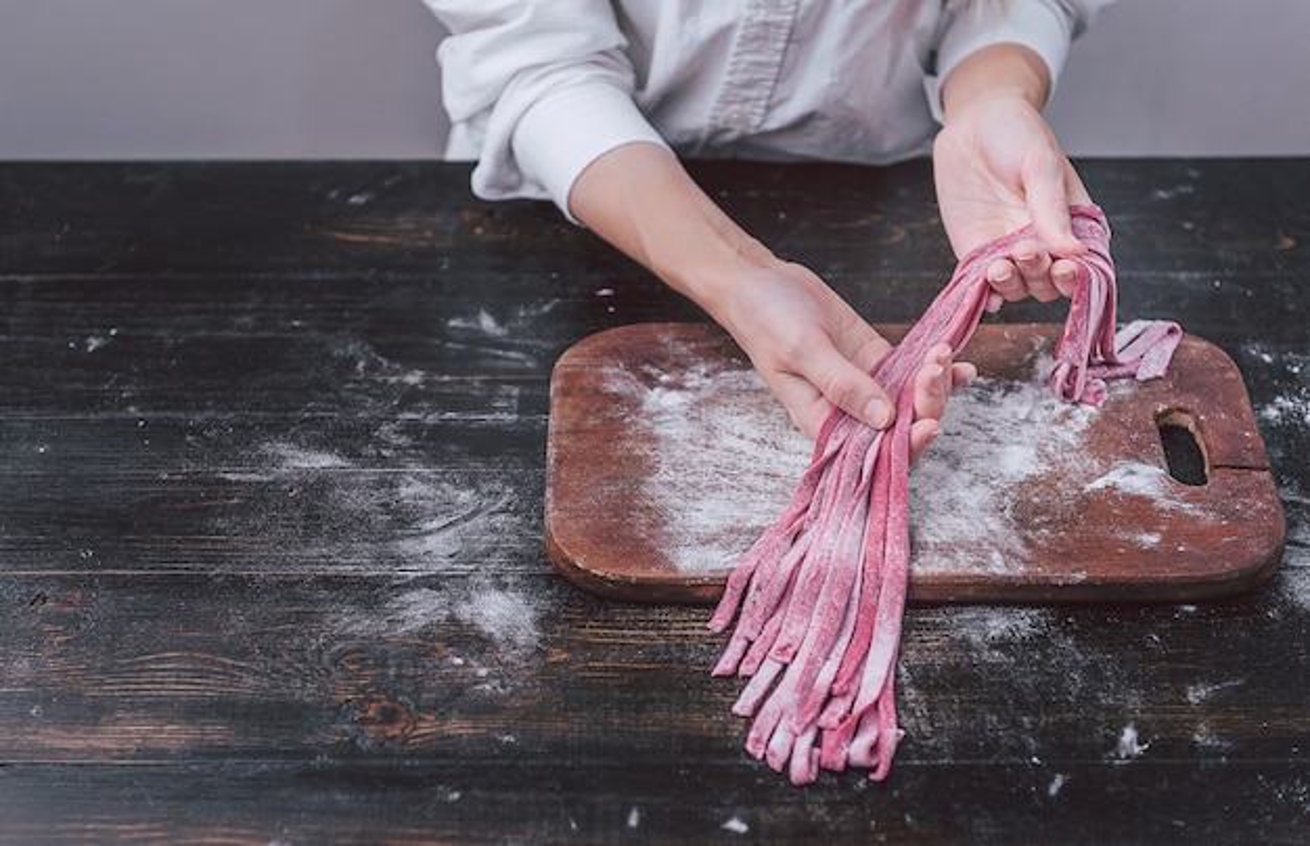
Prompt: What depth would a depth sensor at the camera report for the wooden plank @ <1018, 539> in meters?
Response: 1.2 m.

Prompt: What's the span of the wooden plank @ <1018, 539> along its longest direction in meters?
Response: Probably 0.4 m.

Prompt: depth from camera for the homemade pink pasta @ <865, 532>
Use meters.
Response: I'd say 1.2 m.

